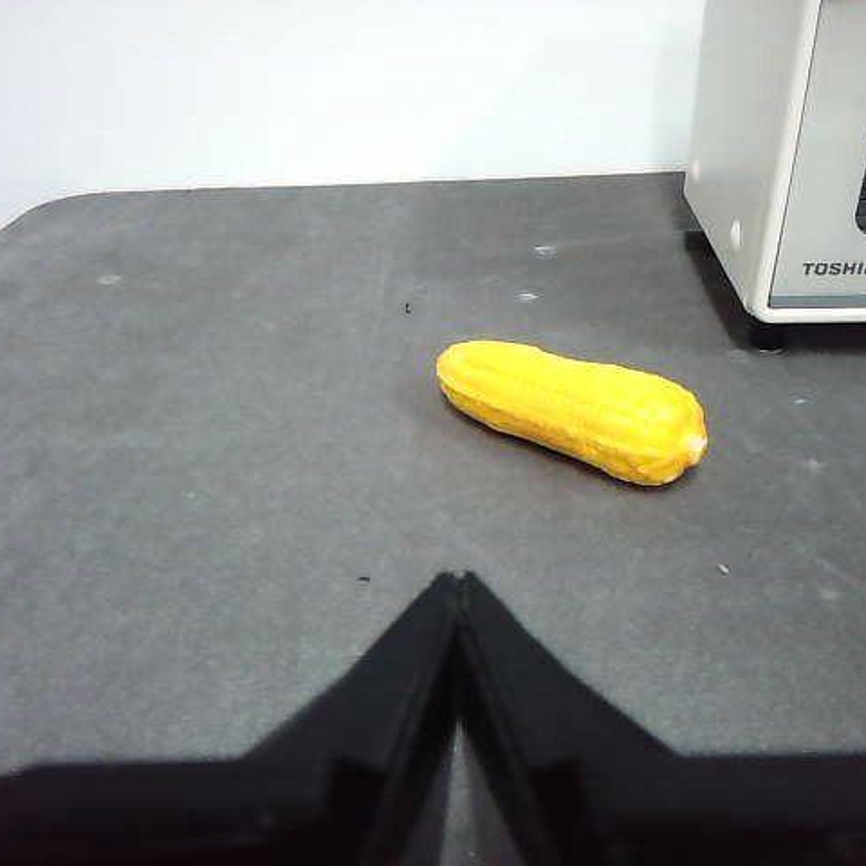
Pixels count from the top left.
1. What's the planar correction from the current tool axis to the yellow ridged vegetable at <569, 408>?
0.047 metres right, then 0.040 metres down.
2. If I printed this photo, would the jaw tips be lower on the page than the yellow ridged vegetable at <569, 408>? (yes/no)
Yes.
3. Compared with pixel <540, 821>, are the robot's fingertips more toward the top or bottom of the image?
Top.
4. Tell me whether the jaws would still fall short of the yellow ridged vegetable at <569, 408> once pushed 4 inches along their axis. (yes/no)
Yes.
